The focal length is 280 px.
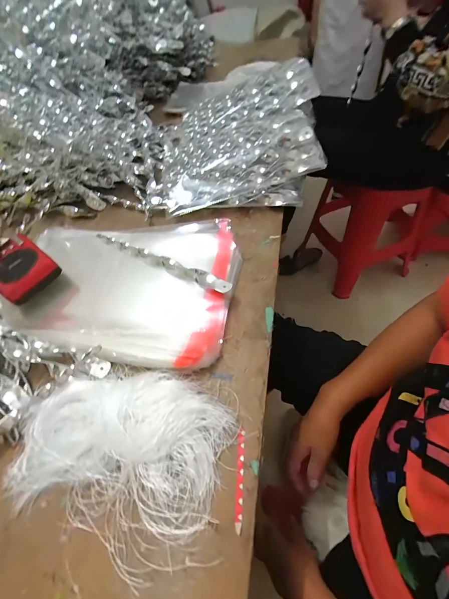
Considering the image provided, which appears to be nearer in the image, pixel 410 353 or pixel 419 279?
pixel 410 353

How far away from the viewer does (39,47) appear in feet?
2.07

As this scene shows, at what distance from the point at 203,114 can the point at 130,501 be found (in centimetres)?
73.3

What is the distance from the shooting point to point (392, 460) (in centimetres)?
31.1

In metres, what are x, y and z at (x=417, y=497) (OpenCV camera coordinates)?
(0.180, 0.186, 0.265)

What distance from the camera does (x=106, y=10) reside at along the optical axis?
71.9cm

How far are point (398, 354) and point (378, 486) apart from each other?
16.3 cm

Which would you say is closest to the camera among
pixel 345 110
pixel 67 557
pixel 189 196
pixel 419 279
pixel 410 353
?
pixel 67 557

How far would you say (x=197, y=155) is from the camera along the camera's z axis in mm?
591

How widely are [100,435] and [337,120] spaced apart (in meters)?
0.98

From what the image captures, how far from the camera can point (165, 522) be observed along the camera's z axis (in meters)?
0.28

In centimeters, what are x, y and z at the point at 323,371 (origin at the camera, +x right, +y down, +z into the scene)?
(19.0, 13.8, 54.0)

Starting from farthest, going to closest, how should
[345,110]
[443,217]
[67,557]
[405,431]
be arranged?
[443,217], [345,110], [405,431], [67,557]

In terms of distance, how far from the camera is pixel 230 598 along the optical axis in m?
0.25

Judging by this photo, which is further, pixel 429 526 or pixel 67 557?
pixel 67 557

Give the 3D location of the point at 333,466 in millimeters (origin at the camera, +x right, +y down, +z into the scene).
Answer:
(186, 284, 480)

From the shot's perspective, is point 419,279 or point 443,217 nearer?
point 443,217

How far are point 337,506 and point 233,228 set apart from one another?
0.49m

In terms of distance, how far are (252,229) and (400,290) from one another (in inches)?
51.14

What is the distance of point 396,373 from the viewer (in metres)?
0.38

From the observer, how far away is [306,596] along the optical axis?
0.33 m

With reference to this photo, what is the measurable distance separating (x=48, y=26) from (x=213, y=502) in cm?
94.3

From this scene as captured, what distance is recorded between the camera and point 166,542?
0.903 ft
